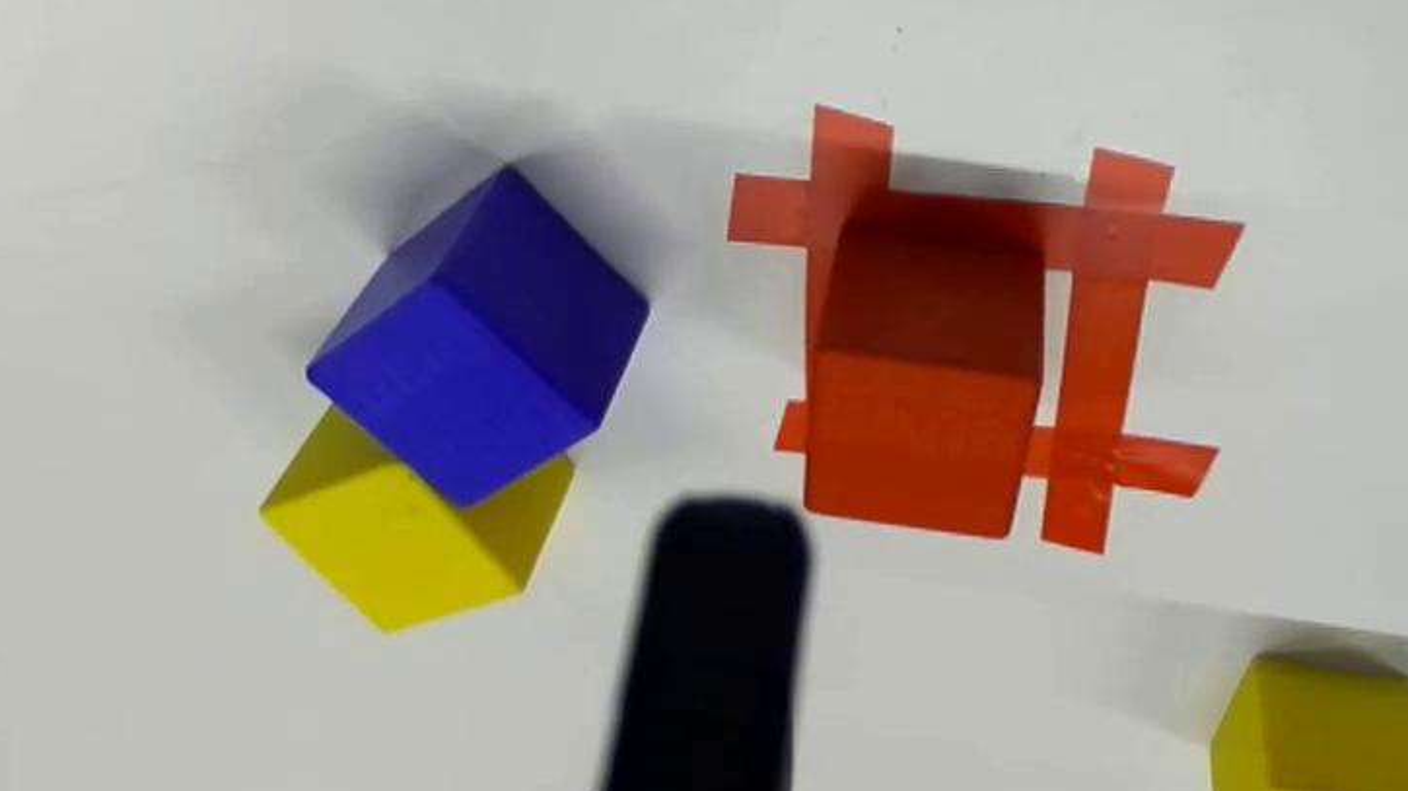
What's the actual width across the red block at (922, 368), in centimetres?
about 4.8 cm
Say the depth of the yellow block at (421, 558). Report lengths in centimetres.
about 33.8 cm
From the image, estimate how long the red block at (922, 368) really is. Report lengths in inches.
about 3.0 in
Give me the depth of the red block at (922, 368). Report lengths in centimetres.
about 27.6 cm
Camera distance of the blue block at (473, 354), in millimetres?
about 292 mm
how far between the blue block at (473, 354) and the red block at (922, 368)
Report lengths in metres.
about 0.100 m
